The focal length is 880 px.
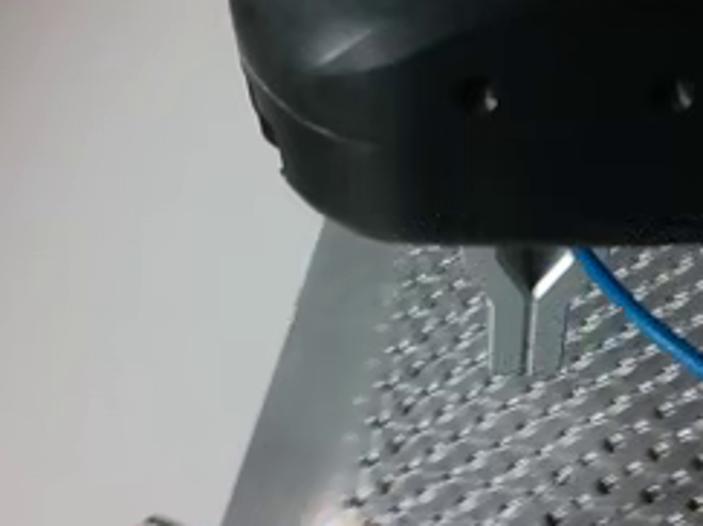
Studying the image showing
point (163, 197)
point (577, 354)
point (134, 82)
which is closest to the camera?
point (577, 354)

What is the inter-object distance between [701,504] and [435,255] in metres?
0.182

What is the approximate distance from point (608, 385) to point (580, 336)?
29 millimetres

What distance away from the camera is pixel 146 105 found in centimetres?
62.2

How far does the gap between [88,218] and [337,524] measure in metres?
0.297

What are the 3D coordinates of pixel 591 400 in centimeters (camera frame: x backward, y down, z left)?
(-40.1, 6.5, -11.3)

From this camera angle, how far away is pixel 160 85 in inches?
24.74

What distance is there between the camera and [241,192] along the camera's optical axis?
0.574 m

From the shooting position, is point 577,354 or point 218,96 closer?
point 577,354

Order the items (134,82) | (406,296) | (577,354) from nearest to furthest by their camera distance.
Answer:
(577,354) < (406,296) < (134,82)

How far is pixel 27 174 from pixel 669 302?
1.416 ft

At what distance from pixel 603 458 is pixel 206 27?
42.1cm

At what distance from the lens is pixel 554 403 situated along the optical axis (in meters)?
0.406

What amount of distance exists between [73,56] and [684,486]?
1.674 ft

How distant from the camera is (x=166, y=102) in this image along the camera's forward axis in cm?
61.8

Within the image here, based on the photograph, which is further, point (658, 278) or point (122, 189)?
point (122, 189)

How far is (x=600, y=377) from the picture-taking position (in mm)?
407

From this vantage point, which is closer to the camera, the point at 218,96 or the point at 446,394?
the point at 446,394

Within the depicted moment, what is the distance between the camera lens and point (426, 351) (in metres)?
0.435

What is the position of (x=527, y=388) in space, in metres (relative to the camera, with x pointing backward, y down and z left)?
(-0.414, 0.061, -0.085)

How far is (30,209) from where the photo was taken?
2.005 feet

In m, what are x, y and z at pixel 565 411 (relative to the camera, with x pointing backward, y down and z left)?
(-0.402, 0.070, -0.100)

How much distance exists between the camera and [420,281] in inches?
17.98
